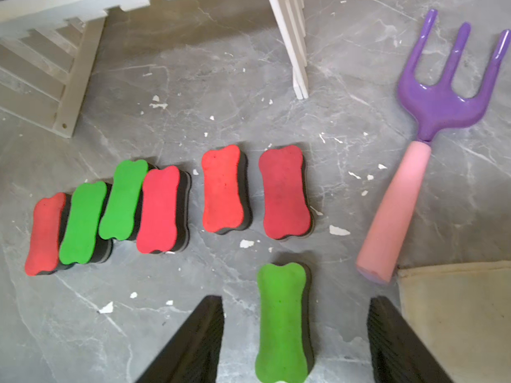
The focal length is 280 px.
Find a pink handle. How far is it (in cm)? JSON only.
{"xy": [396, 215], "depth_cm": 20.2}
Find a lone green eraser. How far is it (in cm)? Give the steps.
Pixel: (282, 323)
Opposite edges: (260, 323), (309, 324)
Span in the image = sqrt((309 - 260)^2 + (324 - 323)^2) = 49 px
Actual span: about 3.4 cm
Depth = focal length * actual span / span in the image = 280 * 3.4 / 49 = 19.4 cm
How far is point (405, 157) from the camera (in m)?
0.22
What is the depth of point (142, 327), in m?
0.23
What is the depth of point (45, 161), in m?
0.32
